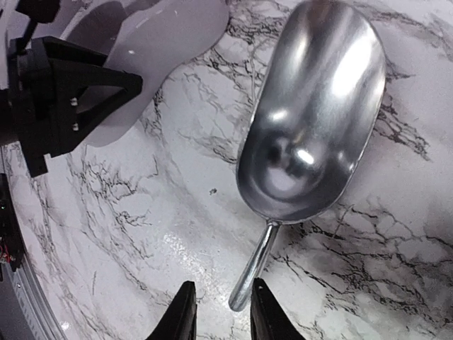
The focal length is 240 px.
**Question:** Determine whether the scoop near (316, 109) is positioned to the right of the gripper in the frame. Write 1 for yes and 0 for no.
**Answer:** 1

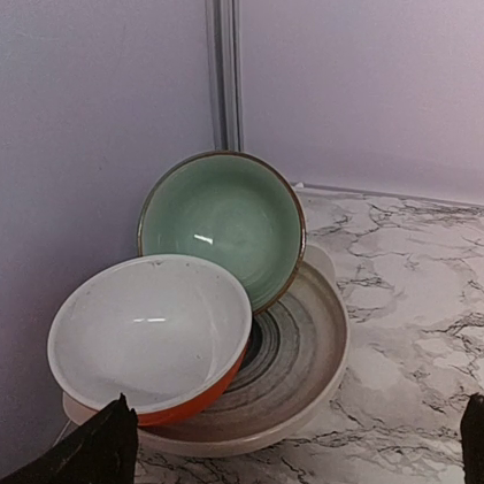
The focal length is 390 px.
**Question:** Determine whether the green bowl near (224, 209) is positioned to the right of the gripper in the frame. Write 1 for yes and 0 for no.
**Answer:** 0

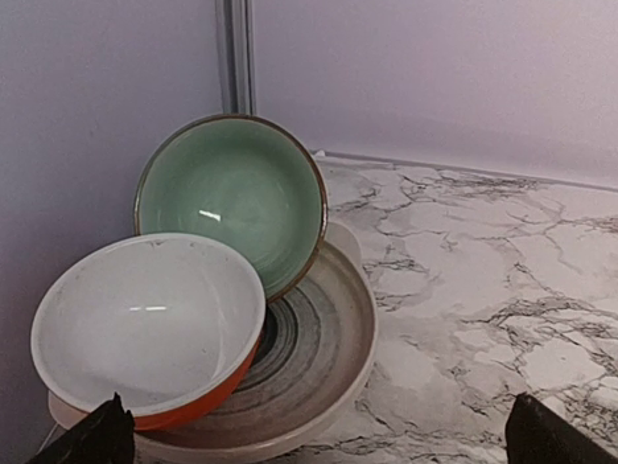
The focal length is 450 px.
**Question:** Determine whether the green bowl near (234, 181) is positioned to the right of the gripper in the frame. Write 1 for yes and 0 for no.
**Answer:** 0

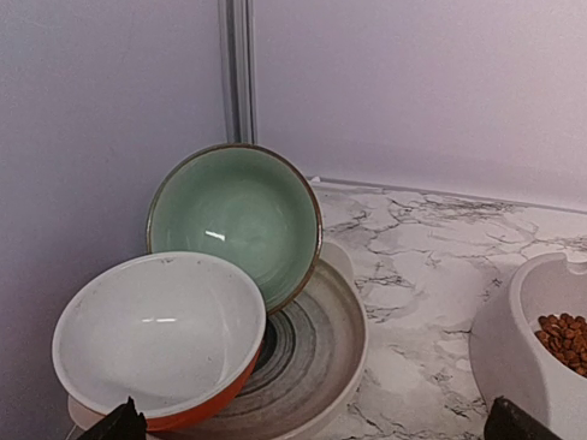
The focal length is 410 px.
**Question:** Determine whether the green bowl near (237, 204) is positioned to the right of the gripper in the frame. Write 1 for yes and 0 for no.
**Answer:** 0

